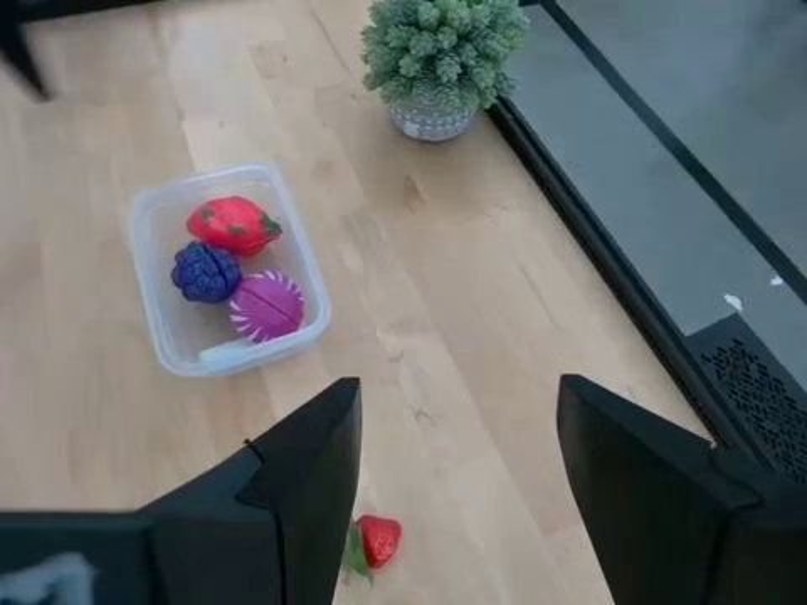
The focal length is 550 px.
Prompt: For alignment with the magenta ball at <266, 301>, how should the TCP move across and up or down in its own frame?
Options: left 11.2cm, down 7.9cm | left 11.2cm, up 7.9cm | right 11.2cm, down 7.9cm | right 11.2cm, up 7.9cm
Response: left 11.2cm, down 7.9cm

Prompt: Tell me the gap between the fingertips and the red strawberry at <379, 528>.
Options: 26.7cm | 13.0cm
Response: 26.7cm

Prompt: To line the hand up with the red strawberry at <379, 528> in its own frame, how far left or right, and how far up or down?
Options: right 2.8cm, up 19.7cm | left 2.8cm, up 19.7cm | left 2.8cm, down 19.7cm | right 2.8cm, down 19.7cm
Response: left 2.8cm, down 19.7cm

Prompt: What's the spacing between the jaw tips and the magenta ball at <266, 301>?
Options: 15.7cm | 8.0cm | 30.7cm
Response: 30.7cm

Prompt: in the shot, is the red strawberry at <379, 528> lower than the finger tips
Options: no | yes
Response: yes

